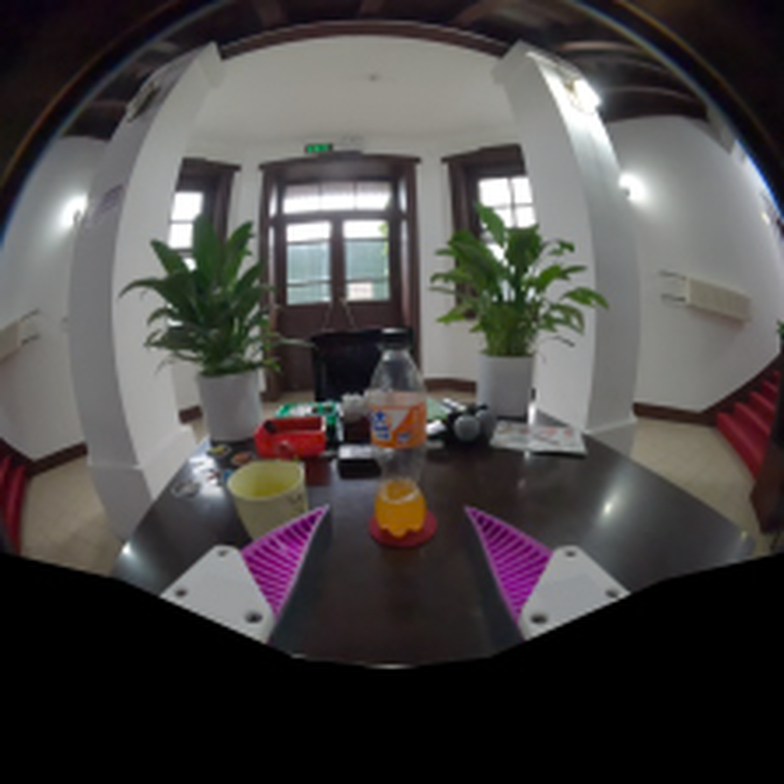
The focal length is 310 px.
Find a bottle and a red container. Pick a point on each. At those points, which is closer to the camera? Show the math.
Bottle: pixel (397, 397), depth ≈ 30.0 cm
Red container: pixel (306, 435), depth ≈ 56.4 cm
Comparison: 30.0 < 56.4
Answer: bottle
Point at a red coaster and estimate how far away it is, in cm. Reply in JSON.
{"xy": [411, 540], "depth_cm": 34.0}
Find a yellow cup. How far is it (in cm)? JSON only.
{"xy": [271, 498], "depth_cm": 28.3}
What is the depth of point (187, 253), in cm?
272.0
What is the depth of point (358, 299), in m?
3.655
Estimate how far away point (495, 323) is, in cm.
73.2
